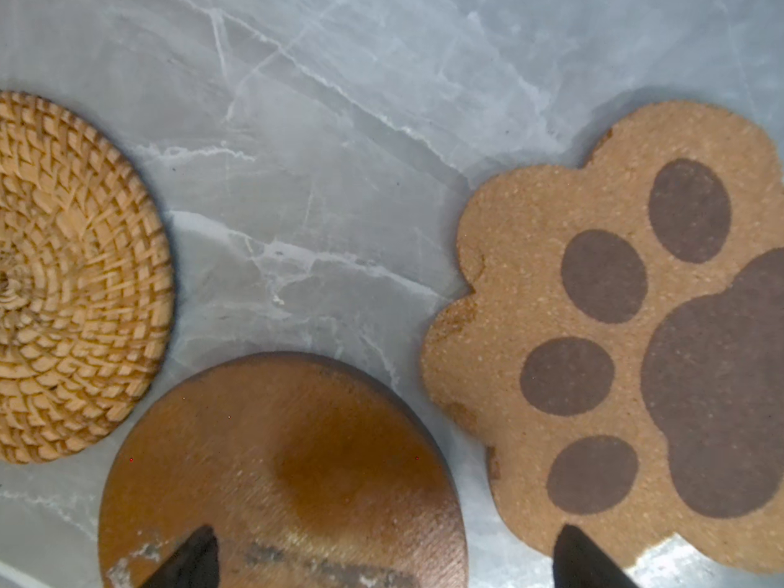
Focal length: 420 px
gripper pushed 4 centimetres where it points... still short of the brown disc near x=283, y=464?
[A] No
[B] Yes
[A]

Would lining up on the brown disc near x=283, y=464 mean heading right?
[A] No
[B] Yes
[A]

